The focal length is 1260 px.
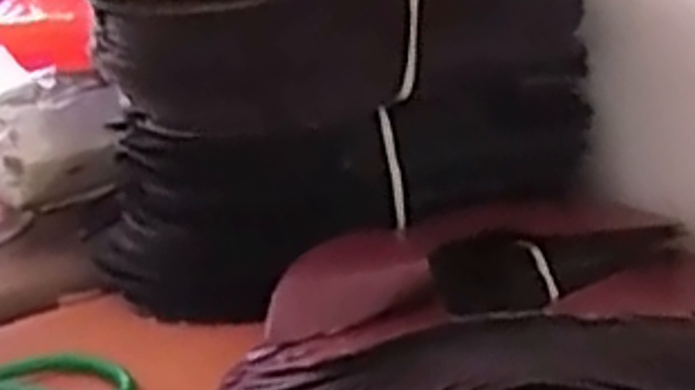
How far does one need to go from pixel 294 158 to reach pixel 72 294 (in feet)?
0.57

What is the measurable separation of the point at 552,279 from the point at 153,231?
245 millimetres

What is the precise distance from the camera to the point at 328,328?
0.68 m

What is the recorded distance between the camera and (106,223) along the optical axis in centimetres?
82.8

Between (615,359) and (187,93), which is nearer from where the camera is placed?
(615,359)

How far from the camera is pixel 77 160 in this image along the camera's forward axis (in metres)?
0.83

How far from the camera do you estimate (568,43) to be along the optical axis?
786 millimetres

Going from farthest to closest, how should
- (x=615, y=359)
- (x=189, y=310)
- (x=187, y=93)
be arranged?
(x=189, y=310) > (x=187, y=93) > (x=615, y=359)

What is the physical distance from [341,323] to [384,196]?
0.12 meters

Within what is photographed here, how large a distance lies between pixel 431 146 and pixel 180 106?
0.16 meters

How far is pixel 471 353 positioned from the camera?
57.2cm

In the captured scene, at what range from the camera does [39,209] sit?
85.1 cm

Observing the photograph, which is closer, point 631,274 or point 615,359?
point 615,359

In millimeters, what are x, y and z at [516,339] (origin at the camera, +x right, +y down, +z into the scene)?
(77, 66, 570)

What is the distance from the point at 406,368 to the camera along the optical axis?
58.8cm

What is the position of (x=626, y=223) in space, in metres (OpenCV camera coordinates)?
(0.165, 0.016, 0.738)

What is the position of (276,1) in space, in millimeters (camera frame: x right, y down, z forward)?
(-38, -104, 681)

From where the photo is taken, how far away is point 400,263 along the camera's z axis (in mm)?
683

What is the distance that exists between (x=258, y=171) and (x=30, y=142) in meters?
0.17

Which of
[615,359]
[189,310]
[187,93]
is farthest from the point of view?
[189,310]

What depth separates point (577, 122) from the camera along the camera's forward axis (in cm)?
81.5

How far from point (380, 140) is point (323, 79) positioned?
58 millimetres

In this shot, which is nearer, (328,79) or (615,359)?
(615,359)
